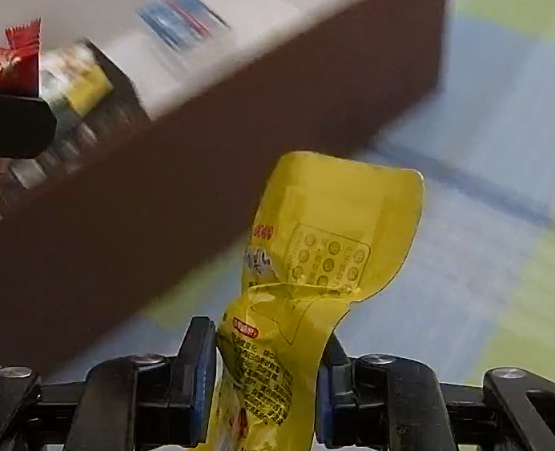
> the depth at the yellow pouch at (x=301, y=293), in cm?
about 11.9 cm
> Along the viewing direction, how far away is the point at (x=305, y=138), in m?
about 0.337 m
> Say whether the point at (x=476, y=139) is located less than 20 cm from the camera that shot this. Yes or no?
no
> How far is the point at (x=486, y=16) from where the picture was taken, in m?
about 0.464 m
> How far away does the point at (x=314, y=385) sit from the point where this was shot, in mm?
about 114 mm
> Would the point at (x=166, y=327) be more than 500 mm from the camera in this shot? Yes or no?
no
